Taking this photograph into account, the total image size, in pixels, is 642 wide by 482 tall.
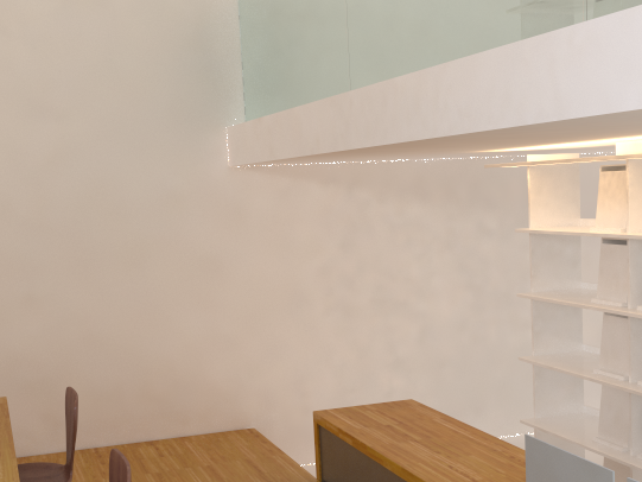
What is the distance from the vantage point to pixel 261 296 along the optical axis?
6.25 metres

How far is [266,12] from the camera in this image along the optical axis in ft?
18.4

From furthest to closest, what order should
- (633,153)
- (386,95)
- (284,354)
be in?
(284,354), (633,153), (386,95)

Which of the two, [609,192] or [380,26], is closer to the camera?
[380,26]

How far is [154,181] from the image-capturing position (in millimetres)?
6044

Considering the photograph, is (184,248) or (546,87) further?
(184,248)

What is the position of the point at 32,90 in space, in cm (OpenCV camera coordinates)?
(-154, -80, 584)

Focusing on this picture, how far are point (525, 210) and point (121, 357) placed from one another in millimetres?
2702

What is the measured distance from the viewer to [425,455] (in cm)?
411

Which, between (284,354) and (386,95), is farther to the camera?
(284,354)

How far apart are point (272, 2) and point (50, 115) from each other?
1385 millimetres

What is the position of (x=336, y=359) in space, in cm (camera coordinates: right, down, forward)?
(9, 72, 641)

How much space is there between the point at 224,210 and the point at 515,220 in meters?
1.90

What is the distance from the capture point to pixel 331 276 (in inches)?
251

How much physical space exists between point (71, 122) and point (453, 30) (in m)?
3.03

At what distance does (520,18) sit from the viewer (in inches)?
119

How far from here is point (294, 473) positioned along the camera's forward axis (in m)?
5.20

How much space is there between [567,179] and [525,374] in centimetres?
187

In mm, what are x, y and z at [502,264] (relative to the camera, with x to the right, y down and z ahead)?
(1170, 149, 6734)

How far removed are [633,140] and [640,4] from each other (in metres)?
2.21

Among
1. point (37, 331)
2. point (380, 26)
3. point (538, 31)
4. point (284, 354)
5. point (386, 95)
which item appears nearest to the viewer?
point (538, 31)

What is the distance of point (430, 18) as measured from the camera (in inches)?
143

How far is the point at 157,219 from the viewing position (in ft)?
19.9
